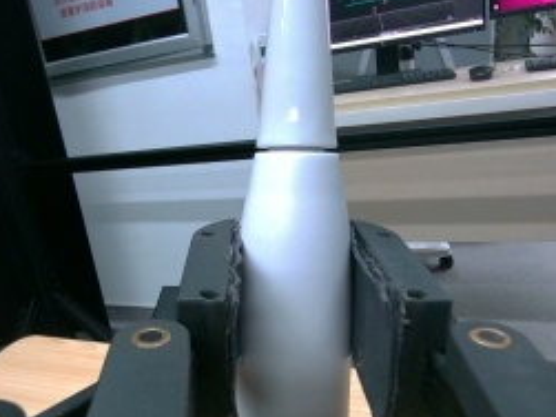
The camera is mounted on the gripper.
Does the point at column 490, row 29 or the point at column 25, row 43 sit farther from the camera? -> The point at column 490, row 29
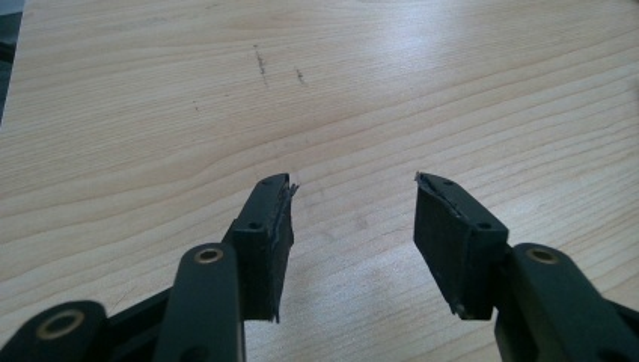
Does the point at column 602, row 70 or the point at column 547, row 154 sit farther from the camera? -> The point at column 602, row 70
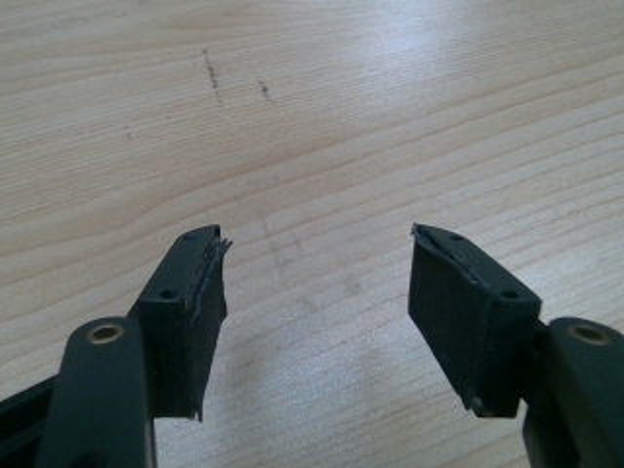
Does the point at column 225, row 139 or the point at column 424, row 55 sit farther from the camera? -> The point at column 424, row 55
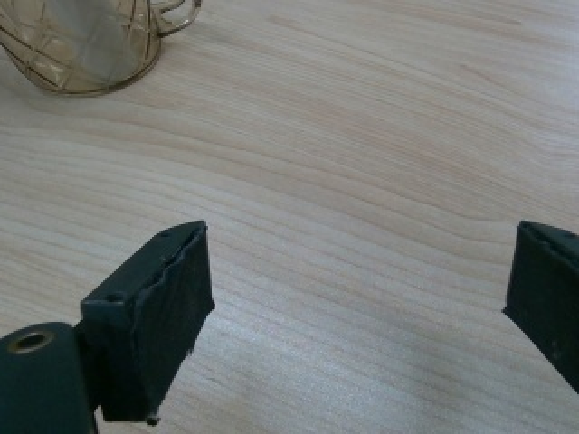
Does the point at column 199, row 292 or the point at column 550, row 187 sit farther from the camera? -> The point at column 550, row 187
